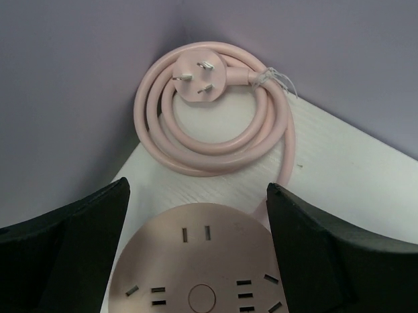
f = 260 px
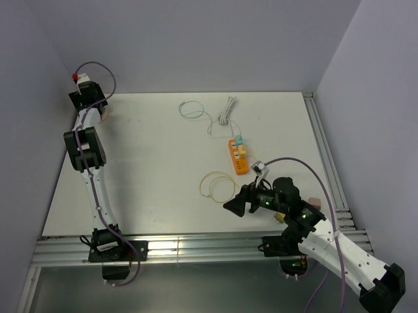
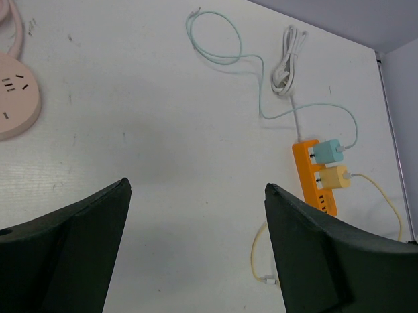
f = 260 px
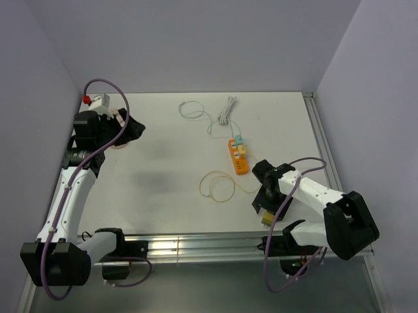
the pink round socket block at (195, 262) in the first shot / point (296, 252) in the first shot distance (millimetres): 59
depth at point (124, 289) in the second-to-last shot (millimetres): 342
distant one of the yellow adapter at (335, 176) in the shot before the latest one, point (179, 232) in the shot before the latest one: yellow adapter at (335, 176) in the shot before the latest one
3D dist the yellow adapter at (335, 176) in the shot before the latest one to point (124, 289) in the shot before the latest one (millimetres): 399
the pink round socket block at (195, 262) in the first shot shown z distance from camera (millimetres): 137
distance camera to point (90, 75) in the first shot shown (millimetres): 129
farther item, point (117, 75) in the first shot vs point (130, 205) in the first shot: point (130, 205) in the first shot
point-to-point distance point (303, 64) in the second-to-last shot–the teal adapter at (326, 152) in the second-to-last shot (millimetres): 231
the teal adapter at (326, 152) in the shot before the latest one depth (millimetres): 496
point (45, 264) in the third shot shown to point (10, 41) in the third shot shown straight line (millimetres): 374
